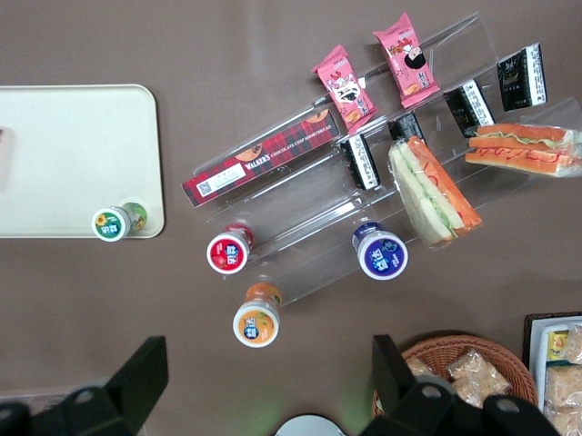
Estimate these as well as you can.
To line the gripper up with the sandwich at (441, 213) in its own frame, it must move 0.029 meters up.
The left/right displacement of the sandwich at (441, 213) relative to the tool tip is 0.169 meters right.
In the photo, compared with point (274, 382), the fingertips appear higher.
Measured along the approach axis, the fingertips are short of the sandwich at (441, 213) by 0.234 meters.
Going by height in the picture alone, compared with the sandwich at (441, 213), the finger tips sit lower.
